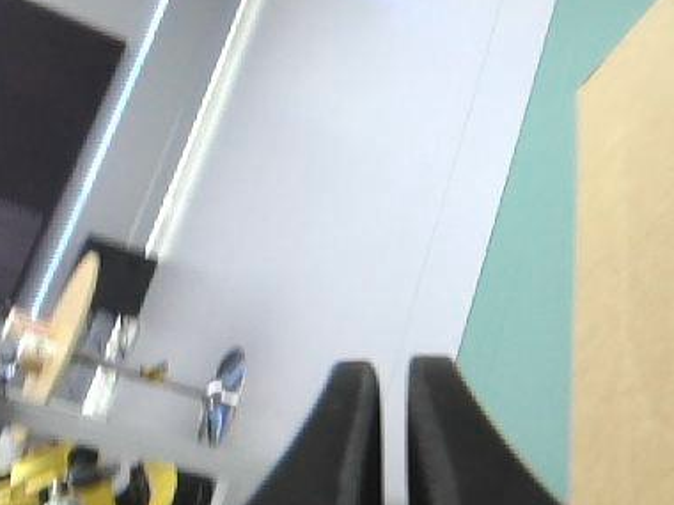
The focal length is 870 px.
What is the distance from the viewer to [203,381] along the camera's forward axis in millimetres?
4031

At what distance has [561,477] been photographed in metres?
0.562

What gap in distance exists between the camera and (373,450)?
95 mm

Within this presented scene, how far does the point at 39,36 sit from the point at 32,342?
2.121m

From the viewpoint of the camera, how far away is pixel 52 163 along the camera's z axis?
4975 mm

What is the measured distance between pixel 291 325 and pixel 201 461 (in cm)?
117.4

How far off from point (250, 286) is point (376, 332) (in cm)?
125.1

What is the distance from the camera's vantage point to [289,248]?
3679 mm

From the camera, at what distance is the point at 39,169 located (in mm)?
4953

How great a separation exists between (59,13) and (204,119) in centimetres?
99.6

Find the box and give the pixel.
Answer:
[657,341]

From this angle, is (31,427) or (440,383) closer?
(440,383)

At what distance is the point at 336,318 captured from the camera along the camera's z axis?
308.9cm

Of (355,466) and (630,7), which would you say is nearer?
(355,466)

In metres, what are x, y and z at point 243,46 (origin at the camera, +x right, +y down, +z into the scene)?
(-0.577, -1.279, 5.404)

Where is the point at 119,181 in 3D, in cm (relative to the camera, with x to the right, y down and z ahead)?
(-124.2, -41.2, 509.5)

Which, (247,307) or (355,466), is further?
(247,307)

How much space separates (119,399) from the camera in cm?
486.2
